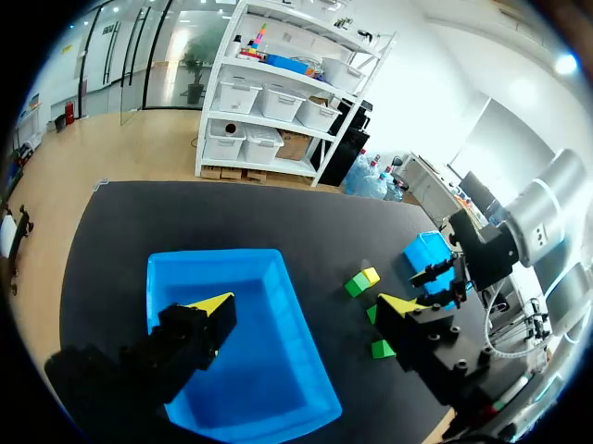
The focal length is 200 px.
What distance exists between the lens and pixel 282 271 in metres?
0.24

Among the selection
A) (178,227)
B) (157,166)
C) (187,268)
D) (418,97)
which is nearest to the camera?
(187,268)

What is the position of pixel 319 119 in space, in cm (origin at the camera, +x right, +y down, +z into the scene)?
(11.0, -84.4, 138.3)

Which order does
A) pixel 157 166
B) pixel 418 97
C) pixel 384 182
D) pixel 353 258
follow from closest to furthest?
1. pixel 353 258
2. pixel 157 166
3. pixel 384 182
4. pixel 418 97

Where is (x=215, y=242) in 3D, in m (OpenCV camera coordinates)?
(-0.150, 0.028, 0.300)

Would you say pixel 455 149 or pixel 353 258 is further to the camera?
pixel 455 149

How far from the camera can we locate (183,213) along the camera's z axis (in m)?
0.31

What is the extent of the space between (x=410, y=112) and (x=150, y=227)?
2.85 metres

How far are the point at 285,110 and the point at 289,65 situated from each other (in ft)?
1.18

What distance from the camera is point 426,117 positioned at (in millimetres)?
2095

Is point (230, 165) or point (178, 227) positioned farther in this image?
point (230, 165)

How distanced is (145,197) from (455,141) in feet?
13.40

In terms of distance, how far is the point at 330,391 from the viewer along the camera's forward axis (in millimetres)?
152

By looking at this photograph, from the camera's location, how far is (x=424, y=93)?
1801 millimetres

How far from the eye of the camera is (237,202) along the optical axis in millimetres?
379

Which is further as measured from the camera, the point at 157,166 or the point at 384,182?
the point at 384,182

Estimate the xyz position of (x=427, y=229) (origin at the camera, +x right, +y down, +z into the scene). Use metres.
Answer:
(0.513, 0.016, 0.704)

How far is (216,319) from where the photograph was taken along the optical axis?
77mm

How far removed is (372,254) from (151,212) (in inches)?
18.80

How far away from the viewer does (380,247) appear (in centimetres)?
47.2

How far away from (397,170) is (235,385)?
3.11 m

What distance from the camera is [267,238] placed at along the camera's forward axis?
0.35m

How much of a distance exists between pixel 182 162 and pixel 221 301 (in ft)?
5.68
